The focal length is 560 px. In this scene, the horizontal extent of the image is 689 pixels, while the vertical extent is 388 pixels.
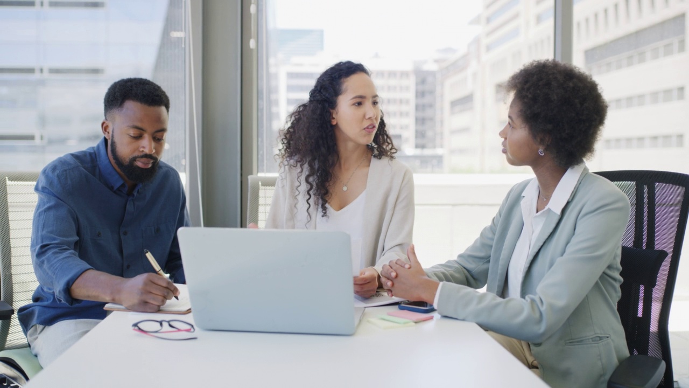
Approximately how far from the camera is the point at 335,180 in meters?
2.28

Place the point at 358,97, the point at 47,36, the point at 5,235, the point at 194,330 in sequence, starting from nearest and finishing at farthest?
the point at 194,330 → the point at 5,235 → the point at 358,97 → the point at 47,36

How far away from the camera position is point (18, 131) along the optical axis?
2.64 metres

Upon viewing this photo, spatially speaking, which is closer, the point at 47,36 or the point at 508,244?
the point at 508,244

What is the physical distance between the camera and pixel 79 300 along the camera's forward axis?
1642 mm

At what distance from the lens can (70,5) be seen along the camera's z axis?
270 centimetres

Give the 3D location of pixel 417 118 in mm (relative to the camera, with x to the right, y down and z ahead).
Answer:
(388, -399, 2979)

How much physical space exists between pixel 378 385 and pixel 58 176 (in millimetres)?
1370

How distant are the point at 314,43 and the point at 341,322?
2.05 meters

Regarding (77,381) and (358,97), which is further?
(358,97)

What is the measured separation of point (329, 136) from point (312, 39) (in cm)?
82

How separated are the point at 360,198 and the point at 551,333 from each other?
3.22 ft

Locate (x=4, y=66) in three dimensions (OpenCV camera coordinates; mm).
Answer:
(-1595, -599, 2643)

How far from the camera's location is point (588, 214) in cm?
150

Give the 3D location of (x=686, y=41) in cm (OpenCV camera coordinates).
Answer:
(172, -77, 284)

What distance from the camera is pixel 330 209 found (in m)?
2.21

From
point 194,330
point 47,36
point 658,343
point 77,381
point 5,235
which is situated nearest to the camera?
point 77,381

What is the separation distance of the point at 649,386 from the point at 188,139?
2.25m

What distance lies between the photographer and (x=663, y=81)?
9.43ft

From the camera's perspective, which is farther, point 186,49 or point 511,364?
point 186,49

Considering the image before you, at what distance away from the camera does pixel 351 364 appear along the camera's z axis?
1.07m

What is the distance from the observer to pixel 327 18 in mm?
2961

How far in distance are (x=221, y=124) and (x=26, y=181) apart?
42.2 inches
